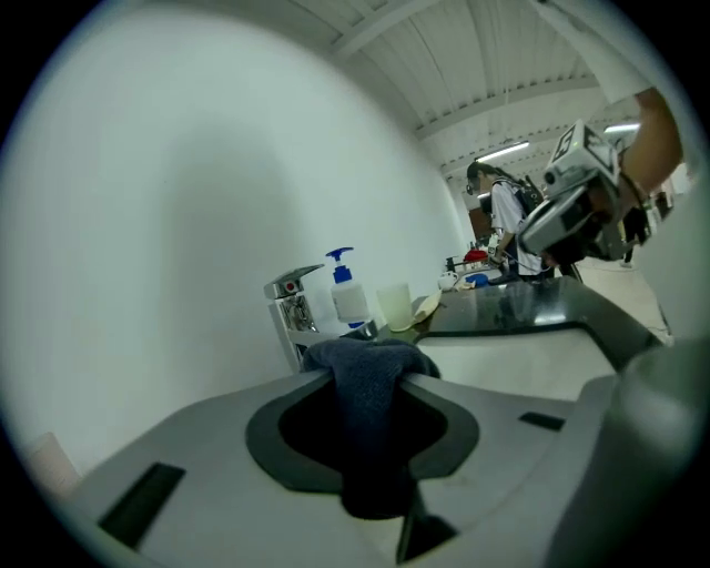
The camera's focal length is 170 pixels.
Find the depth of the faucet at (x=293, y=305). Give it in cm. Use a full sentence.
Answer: In this image, the depth of the faucet at (x=293, y=305) is roughly 19.8cm.
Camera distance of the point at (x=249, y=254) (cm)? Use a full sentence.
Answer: The point at (x=249, y=254) appears at a camera distance of 24.2cm.
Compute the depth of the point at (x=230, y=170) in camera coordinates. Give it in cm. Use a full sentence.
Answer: Relative to the camera, the point at (x=230, y=170) sits at a depth of 22.0cm.
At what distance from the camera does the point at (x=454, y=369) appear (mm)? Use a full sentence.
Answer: The z-distance from the camera to the point at (x=454, y=369) is 208mm.
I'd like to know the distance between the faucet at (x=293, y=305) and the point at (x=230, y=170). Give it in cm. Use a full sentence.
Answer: distance from the faucet at (x=293, y=305) to the point at (x=230, y=170) is roughly 27.6cm
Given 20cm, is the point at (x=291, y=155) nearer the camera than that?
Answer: No
